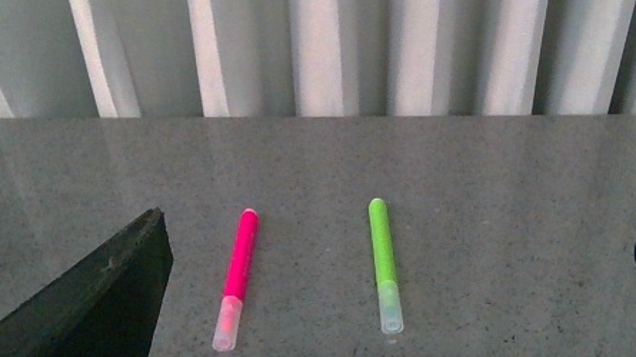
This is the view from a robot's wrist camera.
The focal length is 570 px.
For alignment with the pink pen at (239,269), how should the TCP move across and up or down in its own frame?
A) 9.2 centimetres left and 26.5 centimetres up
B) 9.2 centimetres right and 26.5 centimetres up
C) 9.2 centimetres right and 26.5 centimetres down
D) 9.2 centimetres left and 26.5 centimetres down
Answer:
D)
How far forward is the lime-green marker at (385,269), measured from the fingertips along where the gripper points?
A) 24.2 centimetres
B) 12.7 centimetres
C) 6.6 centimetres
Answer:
A)
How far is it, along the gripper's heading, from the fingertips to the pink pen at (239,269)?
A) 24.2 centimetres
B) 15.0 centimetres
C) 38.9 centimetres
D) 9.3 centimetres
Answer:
A)
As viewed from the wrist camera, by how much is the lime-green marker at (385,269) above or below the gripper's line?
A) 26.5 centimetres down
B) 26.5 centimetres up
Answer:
A)
